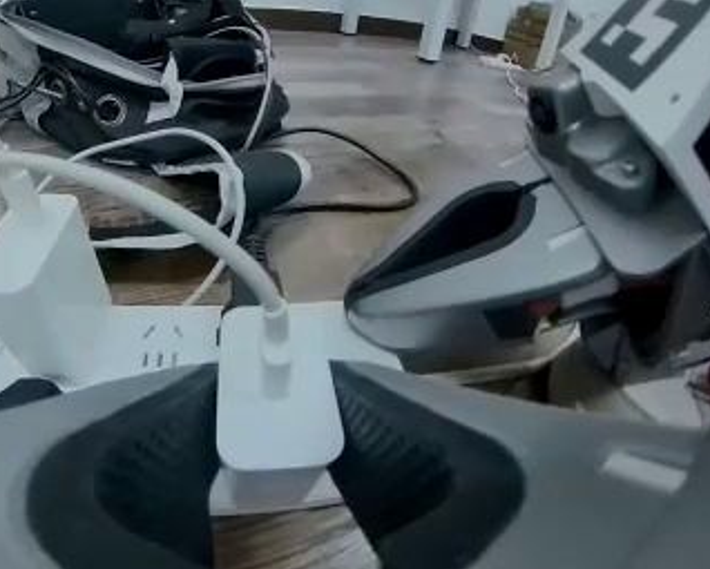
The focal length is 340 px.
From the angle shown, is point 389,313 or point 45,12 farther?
point 45,12

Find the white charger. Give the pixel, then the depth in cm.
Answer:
[280, 411], 8.6 cm

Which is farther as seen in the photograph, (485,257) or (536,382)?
(536,382)

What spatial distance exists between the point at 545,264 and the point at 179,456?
12.0 cm

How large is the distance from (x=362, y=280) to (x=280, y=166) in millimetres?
97

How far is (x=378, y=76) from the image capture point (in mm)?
685

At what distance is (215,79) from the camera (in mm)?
257

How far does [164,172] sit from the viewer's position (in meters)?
0.256

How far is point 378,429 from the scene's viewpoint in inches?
3.17

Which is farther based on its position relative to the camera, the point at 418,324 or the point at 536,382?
the point at 536,382

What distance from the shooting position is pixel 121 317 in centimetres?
13.8

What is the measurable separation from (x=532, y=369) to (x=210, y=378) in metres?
0.184

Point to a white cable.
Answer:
[166, 206]

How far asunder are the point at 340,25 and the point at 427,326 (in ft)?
5.102

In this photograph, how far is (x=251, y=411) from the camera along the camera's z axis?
84 millimetres

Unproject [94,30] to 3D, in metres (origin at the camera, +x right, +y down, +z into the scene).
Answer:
(-0.411, -0.404, 0.336)

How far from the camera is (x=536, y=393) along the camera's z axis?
0.198m

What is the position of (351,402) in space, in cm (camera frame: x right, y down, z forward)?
(0.0, 3.0, 8.9)

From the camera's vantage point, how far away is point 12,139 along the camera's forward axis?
250 mm
